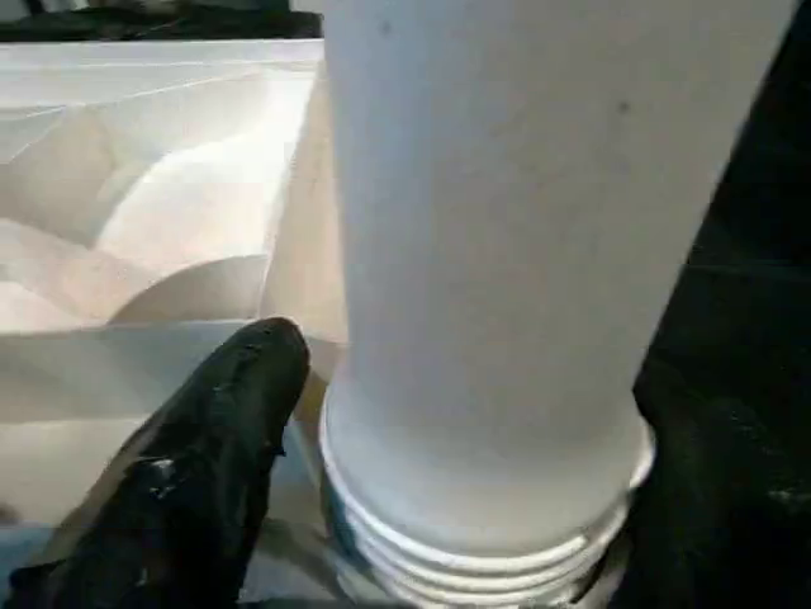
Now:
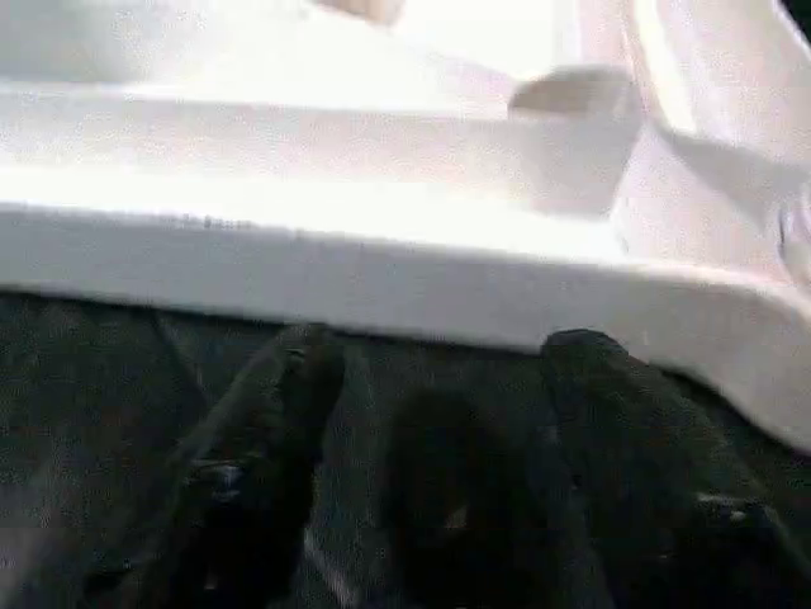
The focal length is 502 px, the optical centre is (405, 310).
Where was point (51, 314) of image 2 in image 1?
out of view
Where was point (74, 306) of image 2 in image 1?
out of view
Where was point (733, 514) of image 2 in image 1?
on the gripper
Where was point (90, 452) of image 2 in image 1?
out of view
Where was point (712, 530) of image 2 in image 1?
on the gripper
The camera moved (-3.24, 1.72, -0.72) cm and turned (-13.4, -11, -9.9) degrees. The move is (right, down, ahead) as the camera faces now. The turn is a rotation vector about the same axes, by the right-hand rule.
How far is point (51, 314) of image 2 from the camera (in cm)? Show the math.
Match in image 1: out of view, so can't triangulate
Estimated depth: about 16.2 cm
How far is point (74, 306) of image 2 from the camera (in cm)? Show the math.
Match in image 1: out of view, so can't triangulate
Estimated depth: about 16.3 cm
